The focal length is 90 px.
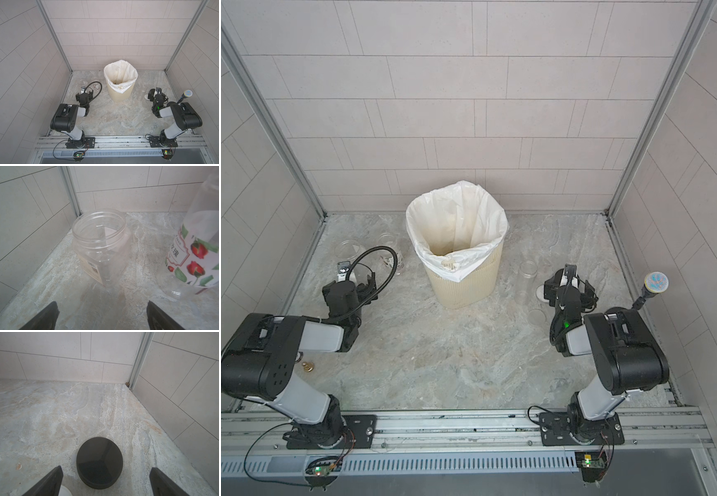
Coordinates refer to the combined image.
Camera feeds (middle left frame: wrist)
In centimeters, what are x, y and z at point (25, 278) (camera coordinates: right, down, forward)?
(-23.5, 8.0, 23.6)

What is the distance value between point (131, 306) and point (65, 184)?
431 millimetres

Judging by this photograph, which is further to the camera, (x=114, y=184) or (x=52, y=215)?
(x=114, y=184)

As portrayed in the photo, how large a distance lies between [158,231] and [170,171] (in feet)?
0.650

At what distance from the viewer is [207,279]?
108 millimetres

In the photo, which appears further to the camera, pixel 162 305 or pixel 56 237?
pixel 56 237

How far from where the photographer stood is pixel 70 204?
38.7 centimetres

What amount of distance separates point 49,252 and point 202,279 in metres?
0.363

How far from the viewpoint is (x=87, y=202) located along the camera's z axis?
0.433 meters

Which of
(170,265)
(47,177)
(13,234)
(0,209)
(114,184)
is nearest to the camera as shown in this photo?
(170,265)

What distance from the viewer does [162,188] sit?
0.350 metres

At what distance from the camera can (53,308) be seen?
3.10 inches

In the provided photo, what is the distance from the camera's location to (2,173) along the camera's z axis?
17.8 cm

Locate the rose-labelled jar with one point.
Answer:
(202, 254)

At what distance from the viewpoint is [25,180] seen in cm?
22.1

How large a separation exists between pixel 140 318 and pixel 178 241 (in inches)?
4.60

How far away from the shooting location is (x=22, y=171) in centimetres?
21.4

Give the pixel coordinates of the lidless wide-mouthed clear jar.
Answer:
[100, 245]

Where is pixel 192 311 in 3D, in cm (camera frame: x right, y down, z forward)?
(12.5, 9.0, 14.5)
